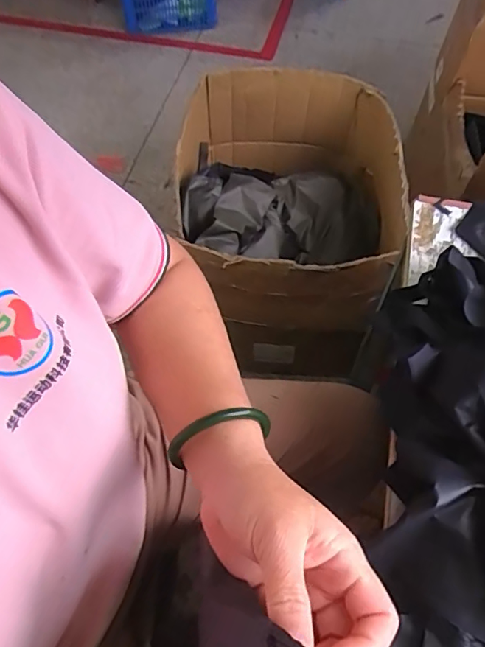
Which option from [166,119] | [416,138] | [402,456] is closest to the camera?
[402,456]

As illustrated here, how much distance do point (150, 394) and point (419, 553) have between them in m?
0.25

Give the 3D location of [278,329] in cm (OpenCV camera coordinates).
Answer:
(7.8, 1.2, 105.6)

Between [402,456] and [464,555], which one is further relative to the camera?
[402,456]

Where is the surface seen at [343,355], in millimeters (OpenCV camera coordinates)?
(235, 74, 1151)

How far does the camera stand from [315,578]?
0.895ft

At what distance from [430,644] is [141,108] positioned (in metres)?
2.04

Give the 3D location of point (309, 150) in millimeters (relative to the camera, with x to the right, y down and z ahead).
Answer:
(181, -464, 1335)

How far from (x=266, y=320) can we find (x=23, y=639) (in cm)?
78.0

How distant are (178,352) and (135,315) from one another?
4.9 cm

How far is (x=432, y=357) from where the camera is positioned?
1.502 feet

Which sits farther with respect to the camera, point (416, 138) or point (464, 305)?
point (416, 138)

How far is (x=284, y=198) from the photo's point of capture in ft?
3.95

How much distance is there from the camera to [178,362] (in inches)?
14.15

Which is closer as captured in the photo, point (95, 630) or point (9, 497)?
point (9, 497)

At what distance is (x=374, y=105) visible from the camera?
114.6 cm

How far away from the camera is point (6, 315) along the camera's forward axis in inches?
9.91

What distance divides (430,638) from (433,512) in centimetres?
9.8

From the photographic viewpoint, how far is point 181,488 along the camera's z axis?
1.810 feet

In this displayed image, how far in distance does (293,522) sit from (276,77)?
3.716ft

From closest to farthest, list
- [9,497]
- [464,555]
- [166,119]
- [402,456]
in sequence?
1. [9,497]
2. [464,555]
3. [402,456]
4. [166,119]

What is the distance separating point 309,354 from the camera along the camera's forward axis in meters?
1.13

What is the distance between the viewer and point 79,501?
0.32 meters
